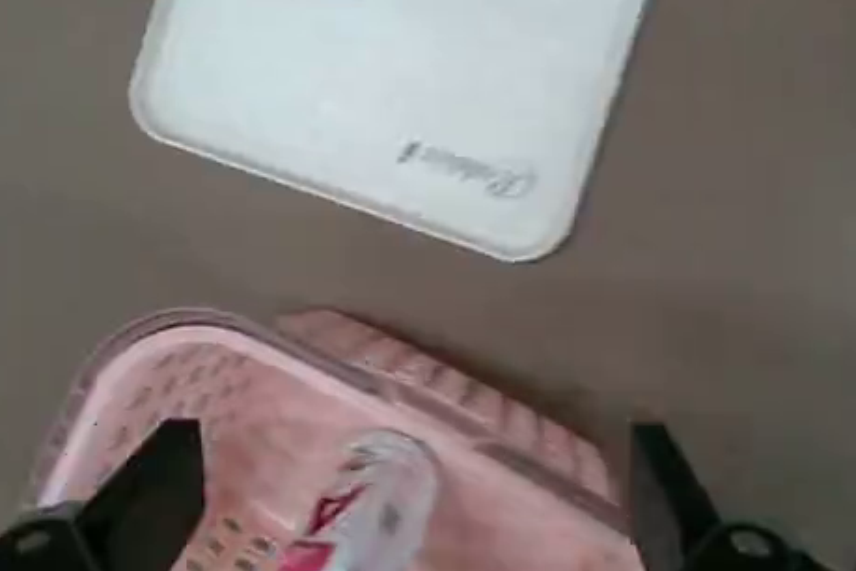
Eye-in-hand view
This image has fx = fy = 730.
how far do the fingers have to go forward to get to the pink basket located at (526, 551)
284 mm.

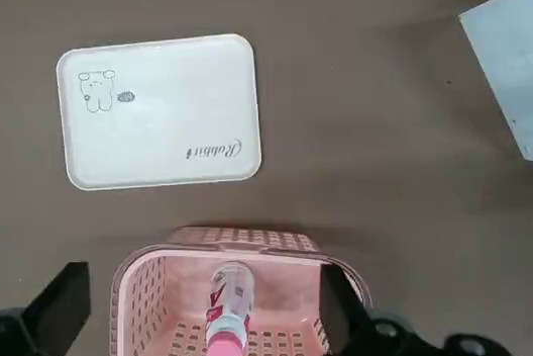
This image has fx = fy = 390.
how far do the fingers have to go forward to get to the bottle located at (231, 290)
334 mm.

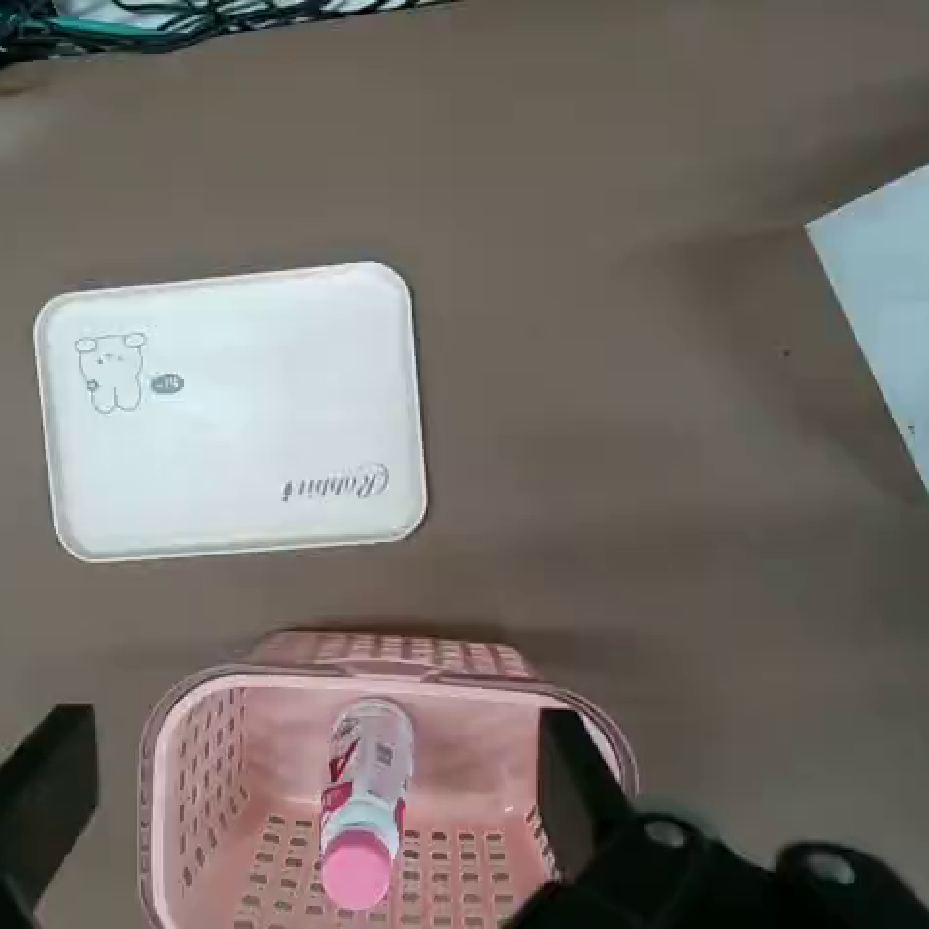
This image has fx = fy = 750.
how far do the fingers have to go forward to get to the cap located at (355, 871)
240 mm.

